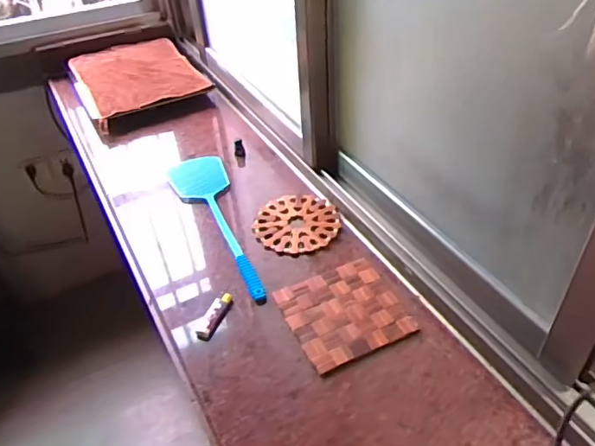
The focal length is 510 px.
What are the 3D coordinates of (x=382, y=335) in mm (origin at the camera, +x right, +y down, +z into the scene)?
(129, 170, 767)

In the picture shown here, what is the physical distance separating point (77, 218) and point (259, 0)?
1.080 m

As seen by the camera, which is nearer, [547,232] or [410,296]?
[547,232]

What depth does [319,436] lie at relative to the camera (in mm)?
666

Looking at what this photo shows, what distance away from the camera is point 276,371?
743 mm

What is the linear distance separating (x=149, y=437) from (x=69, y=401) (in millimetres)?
354

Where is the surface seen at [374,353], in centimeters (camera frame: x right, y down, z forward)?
(11.4, 19.2, 74.9)

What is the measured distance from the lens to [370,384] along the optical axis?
718 millimetres

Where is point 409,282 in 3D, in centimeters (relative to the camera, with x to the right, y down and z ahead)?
(18.6, 9.8, 84.1)

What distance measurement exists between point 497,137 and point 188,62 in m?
1.131

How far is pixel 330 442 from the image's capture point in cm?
66.4

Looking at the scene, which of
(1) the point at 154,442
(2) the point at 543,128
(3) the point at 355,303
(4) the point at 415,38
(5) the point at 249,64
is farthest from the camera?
(1) the point at 154,442

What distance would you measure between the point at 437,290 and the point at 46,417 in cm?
156.0

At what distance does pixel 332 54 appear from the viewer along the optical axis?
0.903 meters

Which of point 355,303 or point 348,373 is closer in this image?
point 348,373

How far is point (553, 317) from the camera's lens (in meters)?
0.634

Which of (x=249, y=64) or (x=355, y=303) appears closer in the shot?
(x=355, y=303)

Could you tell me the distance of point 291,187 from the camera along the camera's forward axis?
1139 millimetres

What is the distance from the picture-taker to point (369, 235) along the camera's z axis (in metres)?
0.924

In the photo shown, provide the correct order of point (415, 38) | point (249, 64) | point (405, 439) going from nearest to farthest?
point (405, 439) → point (415, 38) → point (249, 64)

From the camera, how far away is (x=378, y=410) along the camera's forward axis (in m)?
0.685

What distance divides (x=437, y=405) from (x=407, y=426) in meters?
0.053

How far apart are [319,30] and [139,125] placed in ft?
2.184
